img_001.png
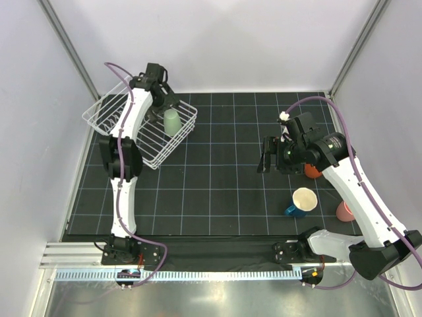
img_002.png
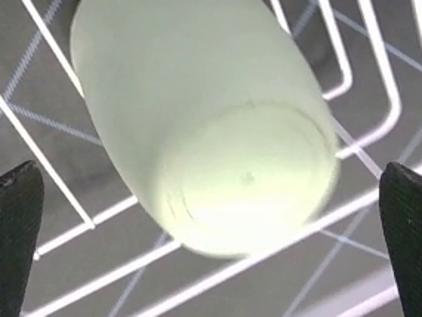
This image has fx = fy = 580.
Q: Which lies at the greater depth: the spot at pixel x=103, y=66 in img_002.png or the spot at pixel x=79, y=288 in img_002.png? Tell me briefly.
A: That's the spot at pixel x=79, y=288 in img_002.png.
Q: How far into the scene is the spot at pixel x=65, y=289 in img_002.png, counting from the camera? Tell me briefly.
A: About 12.5 inches from the camera.
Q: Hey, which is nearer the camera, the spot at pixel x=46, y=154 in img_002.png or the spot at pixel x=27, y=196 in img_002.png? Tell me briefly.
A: Looks like the spot at pixel x=27, y=196 in img_002.png.
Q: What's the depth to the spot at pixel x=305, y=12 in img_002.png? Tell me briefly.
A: 10.7 inches, roughly.
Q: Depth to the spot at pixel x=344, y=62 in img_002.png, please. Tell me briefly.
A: Roughly 11.4 inches from the viewpoint.
